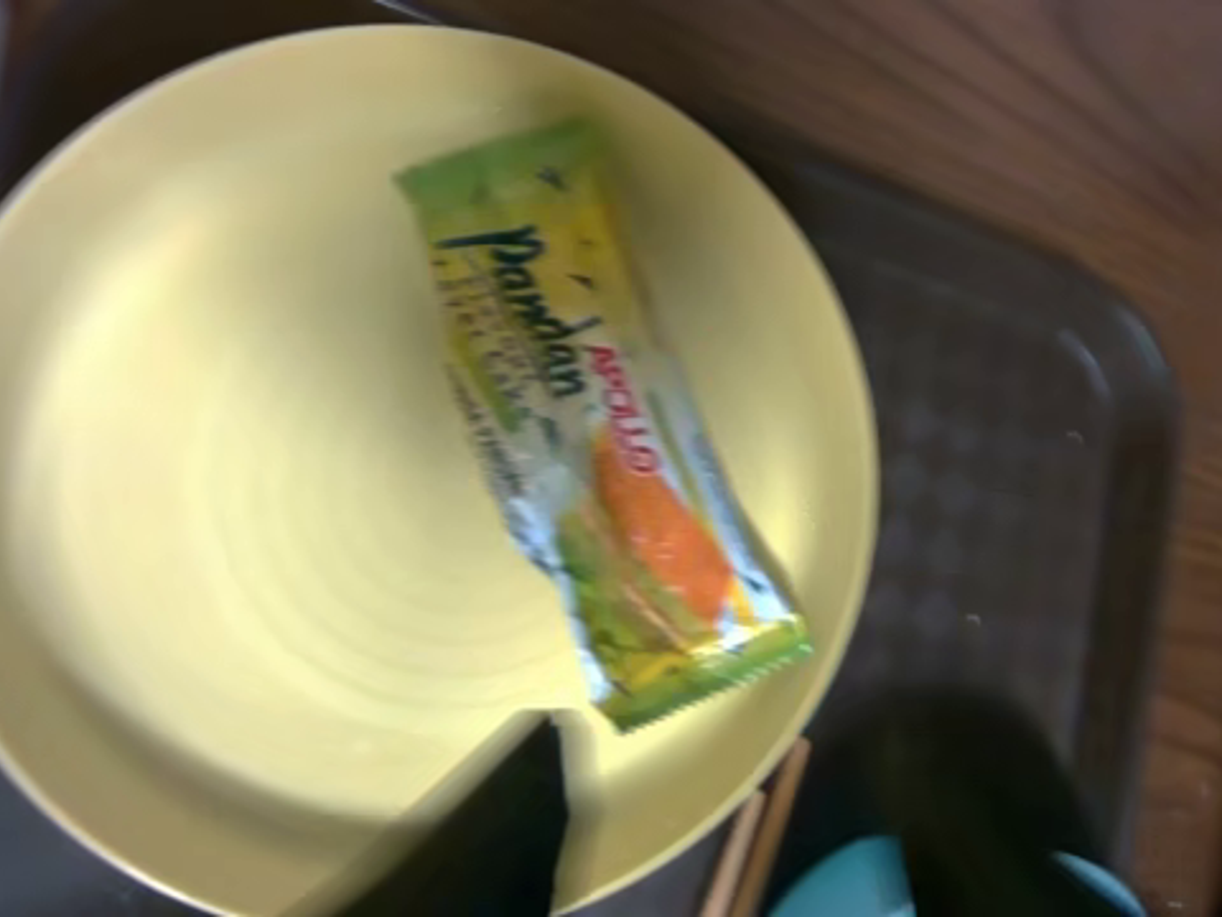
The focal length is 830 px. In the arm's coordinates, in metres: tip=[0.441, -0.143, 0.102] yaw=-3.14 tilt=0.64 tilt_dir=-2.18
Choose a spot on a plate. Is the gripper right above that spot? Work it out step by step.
Plate: at (240, 612)
Going straight down, the gripper lands at: (535, 629)
Offset right in the picture ≈ -0.060 m
Offset up in the picture ≈ 0.006 m
Picture right, in the arm's axes = (cos(yaw), sin(yaw)) = (cos(-3.14), sin(-3.14)) = (-1.000, -0.002)
Picture up, in the arm's axes = (-sin(yaw), cos(yaw)) = (0.002, -1.000)
Move = offset right × picture right + offset up × picture up = -0.060 × (-1.000, -0.002) + 0.006 × (0.002, -1.000) = (0.060, -0.006) m
Goal = tip + move = (0.441, -0.143) + (0.060, -0.006) = (0.501, -0.149) m
Distance to move = √(0.060² + (-0.006)²) = 0.060 m
Lined up (within 0.02 m)? 0.060 ≥ 0.02, so no
